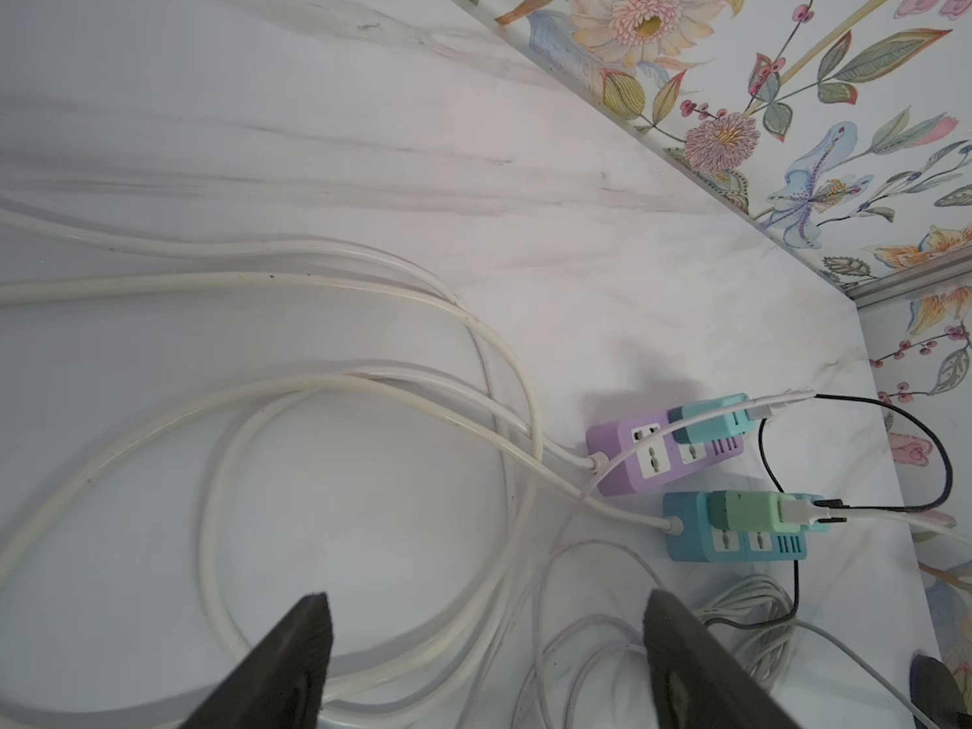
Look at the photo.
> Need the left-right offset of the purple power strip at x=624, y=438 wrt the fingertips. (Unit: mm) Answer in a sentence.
I need to move sideways to line up with the purple power strip at x=624, y=438, and the move is 93 millimeters to the right.
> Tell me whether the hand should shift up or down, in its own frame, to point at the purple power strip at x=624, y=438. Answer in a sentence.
To aim directly at the purple power strip at x=624, y=438, the end effector must shift, in its own frame, down.
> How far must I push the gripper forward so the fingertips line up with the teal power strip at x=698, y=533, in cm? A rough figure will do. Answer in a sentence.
For the fingertips to be even with the teal power strip at x=698, y=533, the arm must advance 18 centimeters.
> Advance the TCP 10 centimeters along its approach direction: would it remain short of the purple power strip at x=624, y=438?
Yes
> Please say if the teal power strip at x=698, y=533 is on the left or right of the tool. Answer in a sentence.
To center on the teal power strip at x=698, y=533, the arm must translate right.
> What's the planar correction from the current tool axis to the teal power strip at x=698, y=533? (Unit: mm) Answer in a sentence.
In the gripper's frame, pointing the fingers straight at the teal power strip at x=698, y=533 calls for a shift of 154 millimeters to the right and 160 millimeters down.
